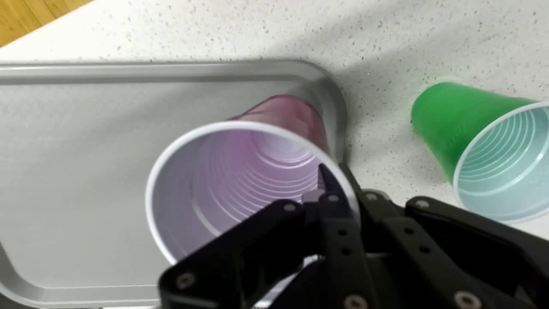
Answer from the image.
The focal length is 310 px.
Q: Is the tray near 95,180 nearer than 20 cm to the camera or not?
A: No
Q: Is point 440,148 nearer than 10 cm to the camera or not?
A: No
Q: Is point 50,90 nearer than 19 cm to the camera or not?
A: No
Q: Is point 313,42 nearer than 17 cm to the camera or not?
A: No
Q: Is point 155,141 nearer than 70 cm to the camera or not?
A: Yes
